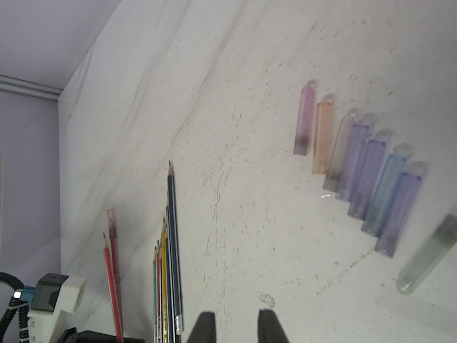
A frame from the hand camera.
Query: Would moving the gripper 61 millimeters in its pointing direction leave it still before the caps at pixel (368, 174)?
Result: Yes
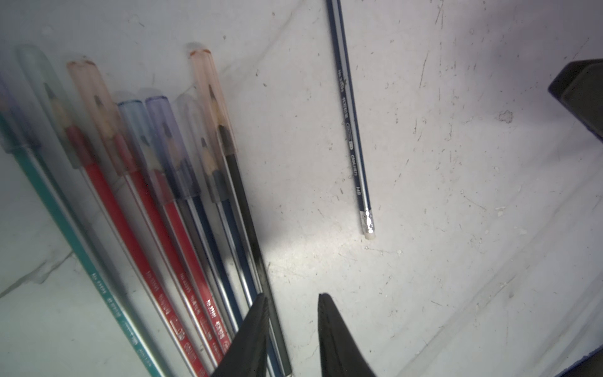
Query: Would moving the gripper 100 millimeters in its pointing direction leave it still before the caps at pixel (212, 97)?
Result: No
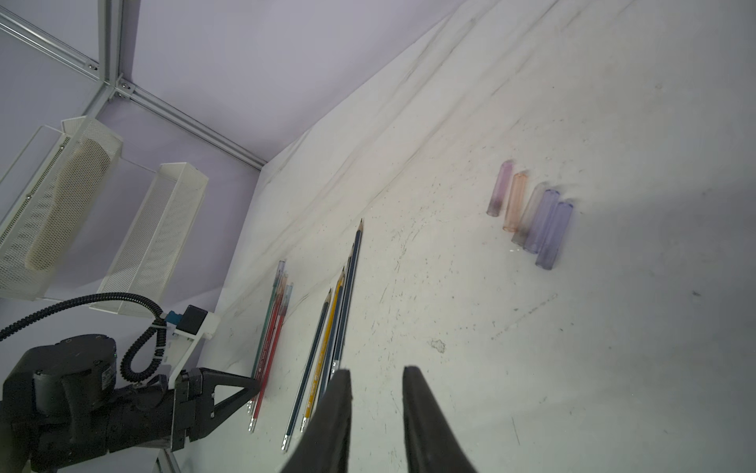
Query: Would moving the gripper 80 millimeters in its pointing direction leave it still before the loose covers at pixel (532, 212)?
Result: Yes
